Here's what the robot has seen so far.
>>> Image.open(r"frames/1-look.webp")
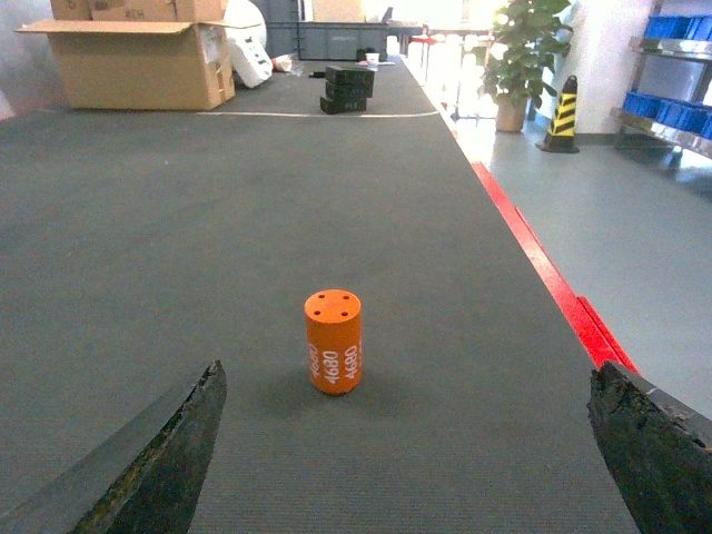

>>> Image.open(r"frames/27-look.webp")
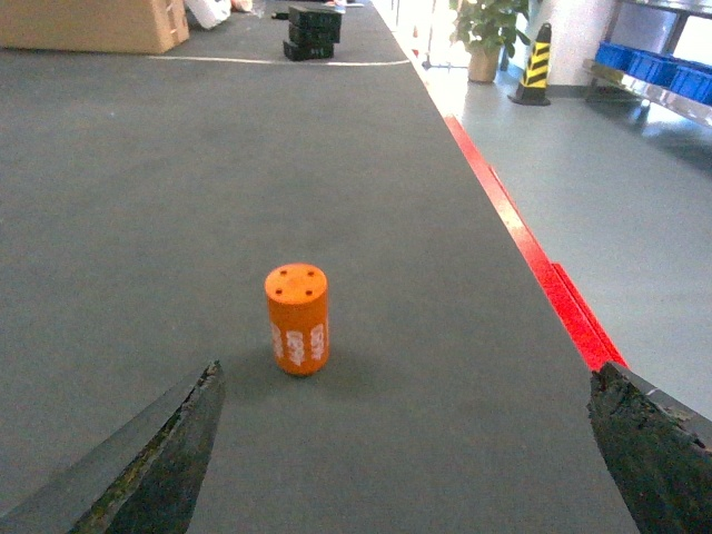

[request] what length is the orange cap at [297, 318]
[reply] close to 87 mm
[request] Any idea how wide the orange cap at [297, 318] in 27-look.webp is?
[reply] Around 42 mm across.
